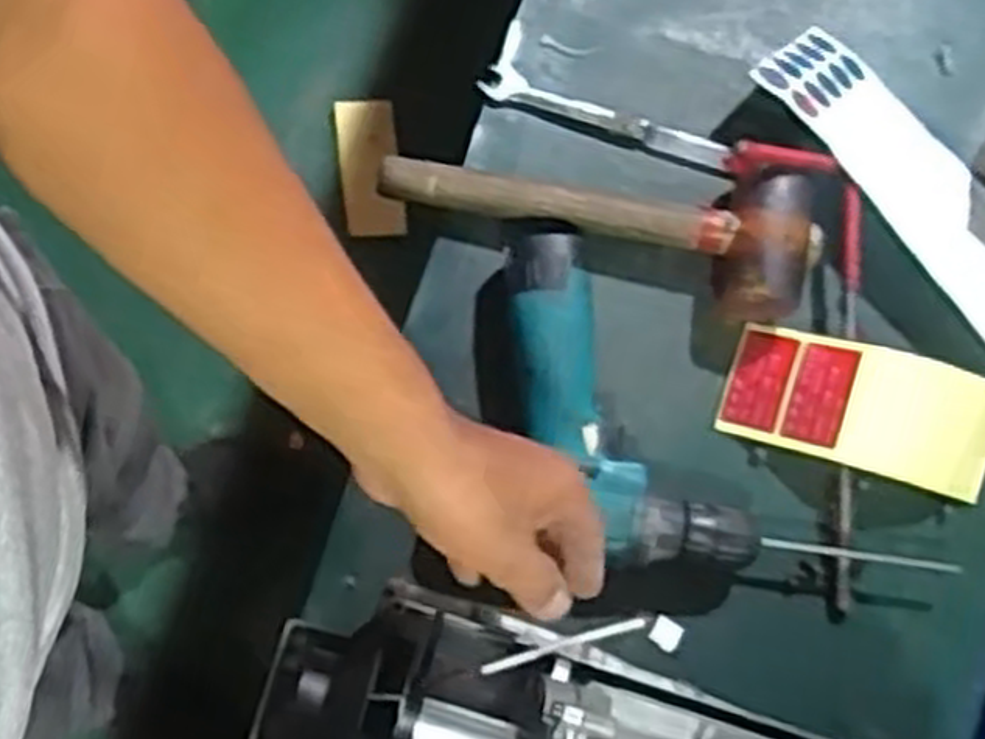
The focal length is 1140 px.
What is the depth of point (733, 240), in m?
0.707
